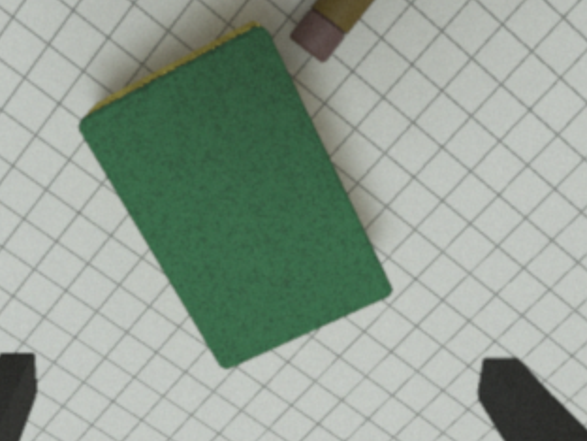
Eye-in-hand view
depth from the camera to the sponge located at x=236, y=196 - 0.182m
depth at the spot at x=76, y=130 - 0.194m
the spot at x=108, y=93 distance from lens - 0.191m
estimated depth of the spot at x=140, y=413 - 0.240m
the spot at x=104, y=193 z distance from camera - 0.204m
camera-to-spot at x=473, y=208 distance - 0.226m
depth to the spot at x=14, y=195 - 0.199m
